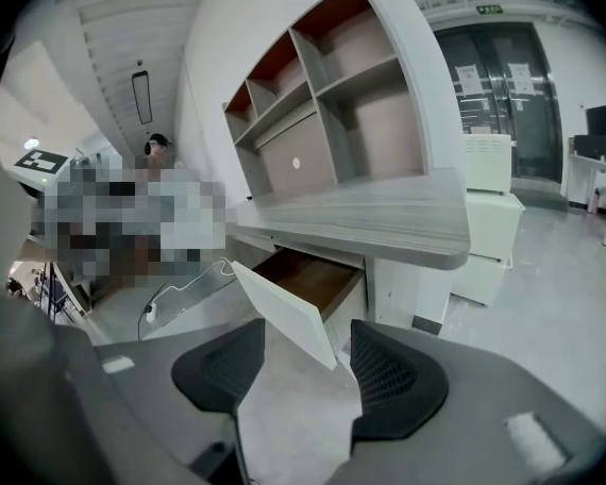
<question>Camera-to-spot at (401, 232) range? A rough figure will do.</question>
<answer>about 11 centimeters</answer>
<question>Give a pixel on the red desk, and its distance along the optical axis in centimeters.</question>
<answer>no red desk in this image</answer>
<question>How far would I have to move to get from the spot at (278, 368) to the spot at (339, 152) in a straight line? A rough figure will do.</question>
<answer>about 93 centimeters</answer>
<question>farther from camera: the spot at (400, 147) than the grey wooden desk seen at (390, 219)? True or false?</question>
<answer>true</answer>
